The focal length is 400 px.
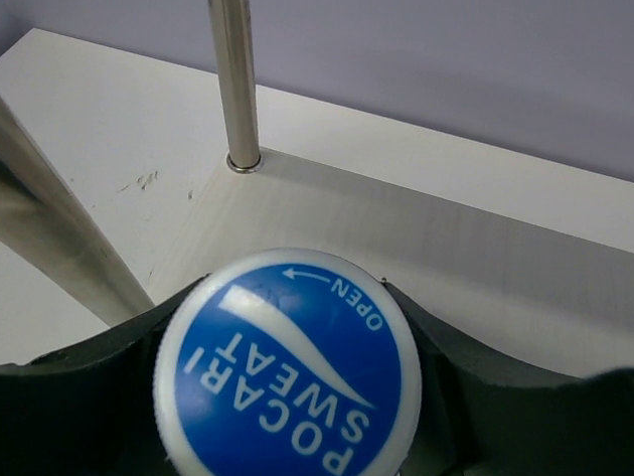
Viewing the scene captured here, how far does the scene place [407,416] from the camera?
0.243ft

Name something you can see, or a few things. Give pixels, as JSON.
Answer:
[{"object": "upright water bottle", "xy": [286, 364]}]

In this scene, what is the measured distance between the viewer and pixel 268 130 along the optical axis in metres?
0.441

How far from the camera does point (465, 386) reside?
0.205ft

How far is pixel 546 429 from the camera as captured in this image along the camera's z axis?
47 mm

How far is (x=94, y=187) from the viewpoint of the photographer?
0.388 m

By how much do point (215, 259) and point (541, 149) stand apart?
380 mm

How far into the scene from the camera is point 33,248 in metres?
0.129

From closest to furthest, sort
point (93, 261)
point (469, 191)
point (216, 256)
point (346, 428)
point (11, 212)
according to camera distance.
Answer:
point (346, 428) < point (11, 212) < point (93, 261) < point (216, 256) < point (469, 191)

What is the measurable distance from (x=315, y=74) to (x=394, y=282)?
0.884 feet

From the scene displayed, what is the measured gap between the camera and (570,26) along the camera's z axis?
0.330 metres

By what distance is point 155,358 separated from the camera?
0.084 m

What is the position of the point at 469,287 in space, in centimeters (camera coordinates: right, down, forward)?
(11.2, 3.6, 29.0)

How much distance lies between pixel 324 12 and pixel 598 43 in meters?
0.242

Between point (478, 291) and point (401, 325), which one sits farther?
point (478, 291)

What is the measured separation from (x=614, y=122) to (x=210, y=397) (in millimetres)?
474

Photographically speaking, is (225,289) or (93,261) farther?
(93,261)

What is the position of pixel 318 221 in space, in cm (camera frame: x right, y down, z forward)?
(0.1, -1.2, 30.9)
